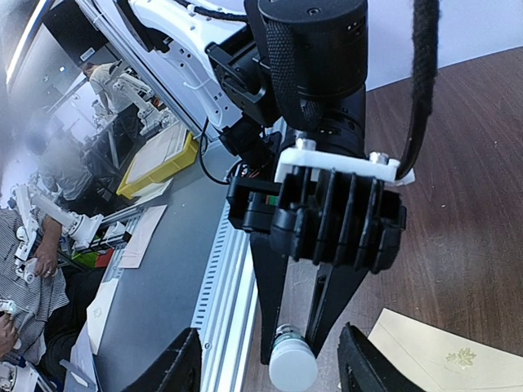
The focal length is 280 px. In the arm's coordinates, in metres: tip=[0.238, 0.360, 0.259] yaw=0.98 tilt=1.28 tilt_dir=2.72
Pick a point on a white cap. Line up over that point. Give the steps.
White cap: at (292, 367)
Spot straight below the gripper: (292, 352)
Offset right in the image ~ -0.001 m
Offset up in the image ~ -0.006 m
Image right, in the arm's axes = (cos(yaw), sin(yaw)) = (cos(0.98), sin(0.98)) = (0.557, 0.830)
Image up, in the arm's axes = (-sin(yaw), cos(yaw)) = (-0.830, 0.557)
Move = offset right * image right + offset up * image up = -0.001 * (0.557, 0.830) + (-0.006) * (-0.830, 0.557) = (0.004, -0.004) m
New position = tip + move = (0.238, 0.360) + (0.004, -0.004) = (0.242, 0.356) m
Length of the move = sqrt(0.004**2 + (-0.004)**2) = 0.006 m
Lined up already (within 0.02 m)? 0.006 < 0.02, so yes
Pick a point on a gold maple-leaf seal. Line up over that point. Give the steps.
Gold maple-leaf seal: at (463, 358)
Spot straight below the gripper: (292, 352)
Offset right in the image ~ 0.097 m
Offset up in the image ~ 0.000 m
Image right, in the arm's axes = (cos(yaw), sin(yaw)) = (cos(0.98), sin(0.98)) = (0.557, 0.830)
Image up, in the arm's axes = (-sin(yaw), cos(yaw)) = (-0.830, 0.557)
Move = offset right * image right + offset up * image up = 0.097 * (0.557, 0.830) + 0.000 * (-0.830, 0.557) = (0.054, 0.081) m
New position = tip + move = (0.238, 0.360) + (0.054, 0.081) = (0.292, 0.441) m
Length of the move = sqrt(0.054**2 + 0.081**2) = 0.097 m
Lined up already (within 0.02 m)? 0.097 >= 0.02, so no
